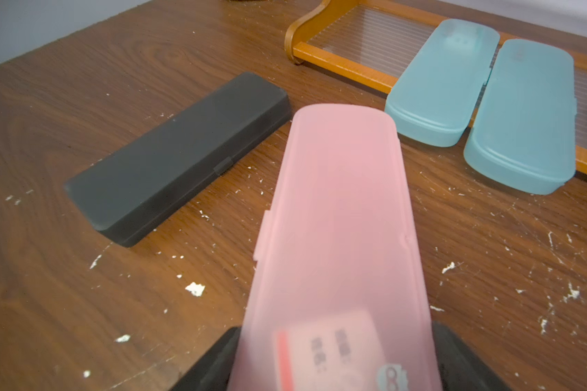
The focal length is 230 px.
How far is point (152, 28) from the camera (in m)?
0.42
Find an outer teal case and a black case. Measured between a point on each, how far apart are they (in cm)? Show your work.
Outer teal case: pixel (433, 95), depth ~ 23.0 cm
Black case: pixel (127, 193), depth ~ 18.5 cm
Difference in the image plane ~ 28.1 cm
Depth difference = 23.0 - 18.5 = 4.5 cm
Straight-line distance = sqrt(difference in the image plane**2 + depth difference**2) = sqrt(28.1**2 + 4.5**2) = 28.5 cm
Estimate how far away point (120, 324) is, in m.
0.16
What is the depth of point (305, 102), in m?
0.29
